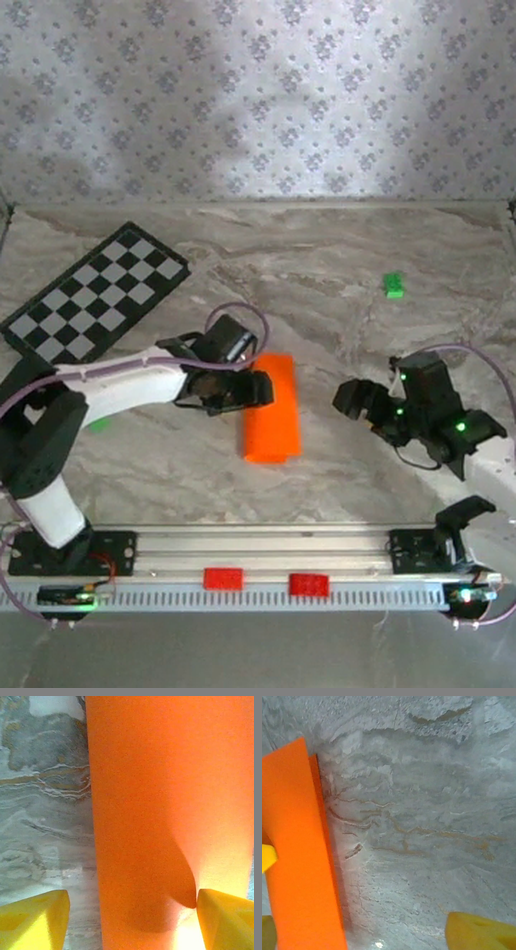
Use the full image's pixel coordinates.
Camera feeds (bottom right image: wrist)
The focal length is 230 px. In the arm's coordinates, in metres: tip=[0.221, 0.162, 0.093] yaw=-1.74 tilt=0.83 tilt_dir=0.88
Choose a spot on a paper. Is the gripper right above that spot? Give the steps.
Paper: pixel (295, 854)
Going straight down, the gripper lands at: (443, 884)
Offset right in the picture ≈ -0.123 m
Offset up in the picture ≈ 0.014 m
Picture right, in the arm's axes = (cos(yaw), sin(yaw)) = (cos(-1.74), sin(-1.74)) = (-0.168, -0.986)
Picture up, in the arm's axes = (-sin(yaw), cos(yaw)) = (0.986, -0.168)
Move = offset right × picture right + offset up × picture up = -0.123 × (-0.168, -0.986) + 0.014 × (0.986, -0.168) = (0.034, 0.119) m
Goal = tip + move = (0.221, 0.162) + (0.034, 0.119) = (0.255, 0.281) m
Distance to move = √(0.034² + 0.119²) = 0.124 m
Lined up (within 0.02 m)? 0.124 ≥ 0.02, so no
